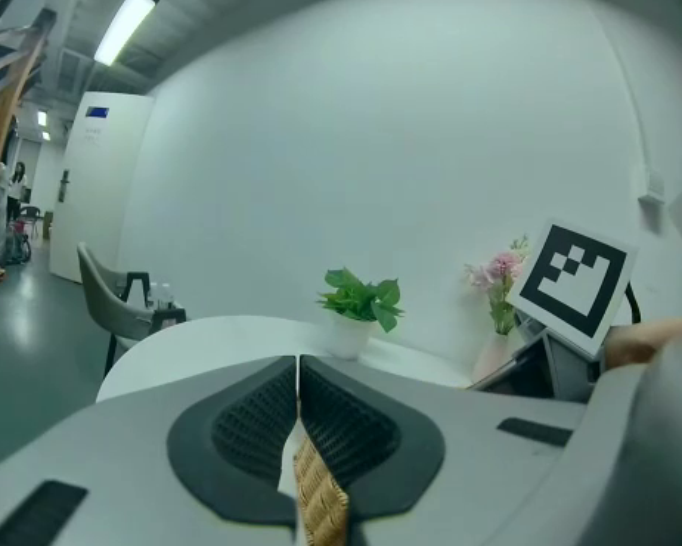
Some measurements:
- When you look at this photo, can you tell me which of the two, the surface at 310,189 or the surface at 235,64, is positioned farther away from the camera that took it?
- The surface at 235,64
- how far away is the surface at 216,256 from the surface at 210,114
- 891 mm
- Guess how far the surface at 223,180 is from the lens.
- 925 mm
- I'd like to know which is nearer the camera: the surface at 210,114 or the surface at 95,198.
- The surface at 210,114
- From the camera, how far is the surface at 216,256?
- 940 mm
- Quick one: depth of the surface at 344,306?
- 446 mm
